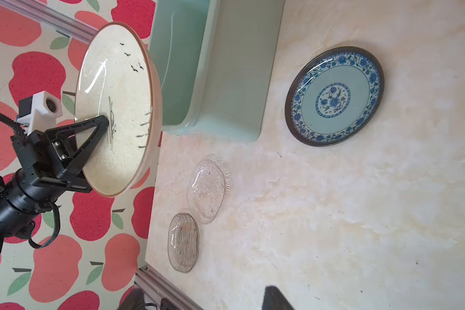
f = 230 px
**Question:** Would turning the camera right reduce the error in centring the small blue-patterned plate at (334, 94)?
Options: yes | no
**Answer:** yes

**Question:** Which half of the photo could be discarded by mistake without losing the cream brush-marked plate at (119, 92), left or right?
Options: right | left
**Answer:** right

